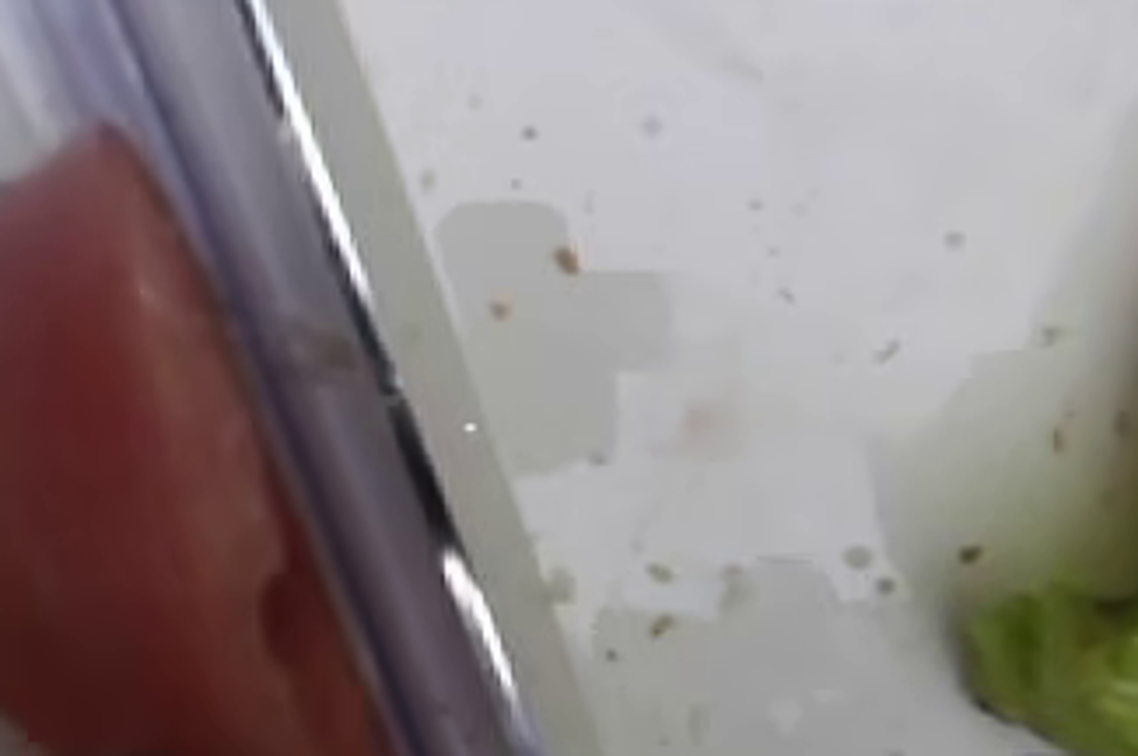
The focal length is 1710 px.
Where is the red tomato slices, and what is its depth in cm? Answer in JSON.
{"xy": [117, 614], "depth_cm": 12.1}
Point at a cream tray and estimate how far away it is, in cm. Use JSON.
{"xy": [677, 558], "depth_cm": 19.6}
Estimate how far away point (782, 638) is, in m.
0.202
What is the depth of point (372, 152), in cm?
17.7
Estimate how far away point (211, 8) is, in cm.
17.1
